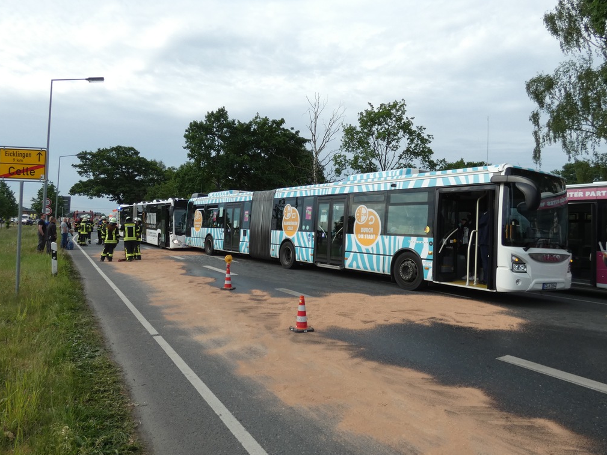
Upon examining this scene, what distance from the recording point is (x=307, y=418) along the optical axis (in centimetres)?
442

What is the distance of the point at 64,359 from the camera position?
590cm

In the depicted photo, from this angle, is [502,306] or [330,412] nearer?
[330,412]

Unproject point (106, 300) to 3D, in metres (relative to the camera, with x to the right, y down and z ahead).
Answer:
(-4.25, 1.57, 10.53)

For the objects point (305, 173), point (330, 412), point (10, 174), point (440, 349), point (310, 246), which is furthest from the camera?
point (305, 173)

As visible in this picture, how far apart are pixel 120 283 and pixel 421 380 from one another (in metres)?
10.0

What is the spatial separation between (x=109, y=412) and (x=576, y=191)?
13.5 m

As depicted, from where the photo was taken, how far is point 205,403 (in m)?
4.75

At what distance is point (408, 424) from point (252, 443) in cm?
134

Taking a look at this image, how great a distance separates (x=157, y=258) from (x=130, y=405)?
17.2 meters

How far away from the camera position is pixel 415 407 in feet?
15.3

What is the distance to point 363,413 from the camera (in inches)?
178

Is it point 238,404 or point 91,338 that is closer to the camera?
point 238,404

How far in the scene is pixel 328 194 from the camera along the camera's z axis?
1605cm

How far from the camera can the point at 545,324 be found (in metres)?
8.55

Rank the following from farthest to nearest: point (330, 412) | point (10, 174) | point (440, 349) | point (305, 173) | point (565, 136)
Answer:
point (305, 173), point (565, 136), point (10, 174), point (440, 349), point (330, 412)

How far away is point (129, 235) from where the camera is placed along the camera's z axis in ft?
65.6

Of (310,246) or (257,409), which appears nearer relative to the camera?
(257,409)

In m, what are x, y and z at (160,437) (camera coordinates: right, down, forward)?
(-1.17, 1.71, 4.04)

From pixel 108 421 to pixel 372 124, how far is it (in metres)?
28.7

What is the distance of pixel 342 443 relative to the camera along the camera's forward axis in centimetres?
393

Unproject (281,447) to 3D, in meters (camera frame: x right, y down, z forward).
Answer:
(-0.17, 1.70, 3.86)

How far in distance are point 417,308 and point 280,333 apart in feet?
11.5
